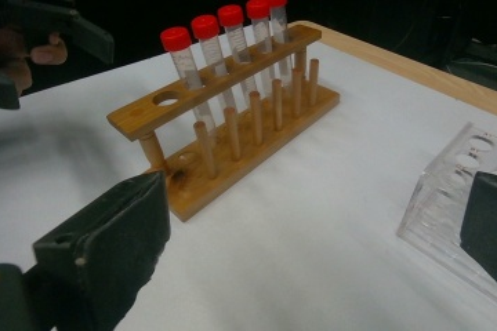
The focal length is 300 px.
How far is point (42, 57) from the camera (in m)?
0.260
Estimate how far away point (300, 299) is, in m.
0.211
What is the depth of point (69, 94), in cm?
42.1
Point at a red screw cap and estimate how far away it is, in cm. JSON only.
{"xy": [229, 14], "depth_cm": 25.3}
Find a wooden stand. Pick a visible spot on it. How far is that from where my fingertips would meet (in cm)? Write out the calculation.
Where the fingertips would meet: pixel (307, 182), depth: about 11.2 cm
Wooden stand: pixel (211, 157), depth: about 26.1 cm
Forward = object depth - fingertip depth = 26.1 - 11.2 = 14.9 cm
Right of the fingertips: about -7.1 cm
Down from the fingertips: about -1.3 cm
Straight-line distance = sqrt(forward^2 + right^2 + down^2) = sqrt(14.9^2 + (-7.1)^2 + (-1.3)^2) = 16.6 cm
